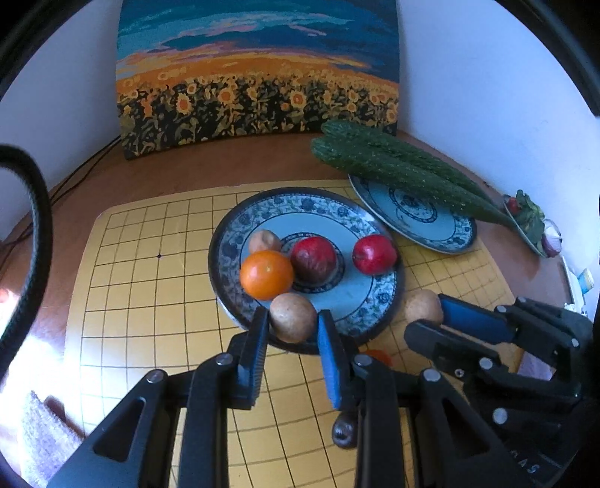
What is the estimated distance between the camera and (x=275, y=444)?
3.83 inches

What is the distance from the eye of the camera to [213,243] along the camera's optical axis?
156 mm

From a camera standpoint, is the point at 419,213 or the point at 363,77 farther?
the point at 363,77

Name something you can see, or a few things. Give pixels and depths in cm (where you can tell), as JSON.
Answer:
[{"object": "blue patterned plate", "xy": [386, 297], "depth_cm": 15.3}, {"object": "dark red fruit", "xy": [313, 260], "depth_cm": 14.2}, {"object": "dark plum", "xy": [344, 432], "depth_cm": 9.1}, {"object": "sunflower painting", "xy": [258, 75], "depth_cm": 25.3}, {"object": "small brown round fruit", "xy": [293, 317], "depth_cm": 10.7}, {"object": "lilac towel", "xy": [41, 432]}]

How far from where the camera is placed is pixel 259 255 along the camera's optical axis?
0.430 ft

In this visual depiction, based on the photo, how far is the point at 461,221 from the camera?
0.732 ft

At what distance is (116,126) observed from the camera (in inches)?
10.03

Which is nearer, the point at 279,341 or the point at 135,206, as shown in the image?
the point at 279,341

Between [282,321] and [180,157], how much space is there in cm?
26.5

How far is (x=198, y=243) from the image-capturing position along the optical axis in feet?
0.574

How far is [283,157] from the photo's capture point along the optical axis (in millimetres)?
275

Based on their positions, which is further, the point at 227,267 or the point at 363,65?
the point at 363,65

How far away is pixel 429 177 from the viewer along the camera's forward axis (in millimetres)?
198

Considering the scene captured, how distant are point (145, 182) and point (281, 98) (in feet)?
0.735

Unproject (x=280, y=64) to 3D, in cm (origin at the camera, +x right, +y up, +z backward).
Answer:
(-1.3, 28.0, -25.1)

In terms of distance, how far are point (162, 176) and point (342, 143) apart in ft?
0.677

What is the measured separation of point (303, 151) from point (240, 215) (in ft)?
0.541

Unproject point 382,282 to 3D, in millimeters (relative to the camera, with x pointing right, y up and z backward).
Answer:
(70, -20, -163)
